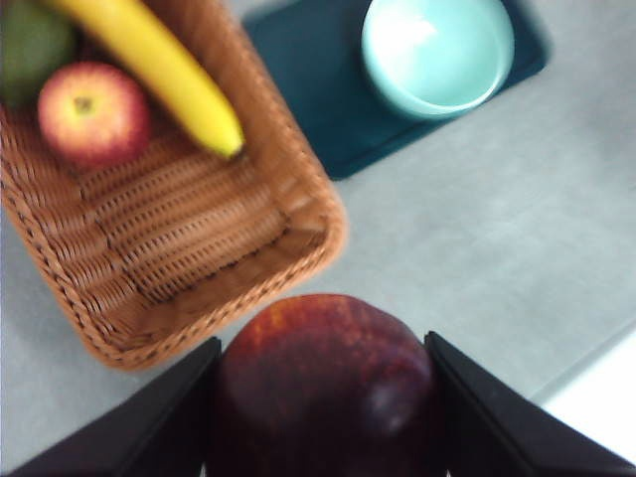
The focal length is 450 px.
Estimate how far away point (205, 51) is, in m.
0.359
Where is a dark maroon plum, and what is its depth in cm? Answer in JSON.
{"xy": [323, 382], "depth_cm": 8.7}
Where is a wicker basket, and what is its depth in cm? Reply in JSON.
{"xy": [180, 249], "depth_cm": 36.5}
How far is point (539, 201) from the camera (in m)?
0.434
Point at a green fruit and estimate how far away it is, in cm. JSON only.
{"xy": [30, 45], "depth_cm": 31.2}
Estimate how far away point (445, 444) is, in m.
0.102
